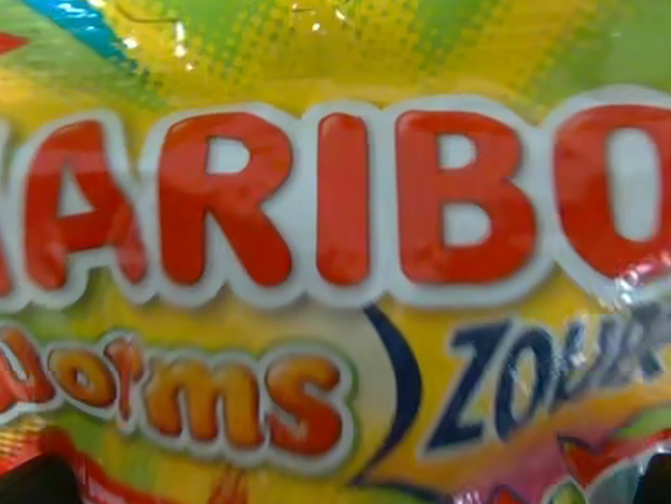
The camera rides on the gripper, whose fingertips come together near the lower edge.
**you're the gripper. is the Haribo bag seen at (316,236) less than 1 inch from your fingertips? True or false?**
False.

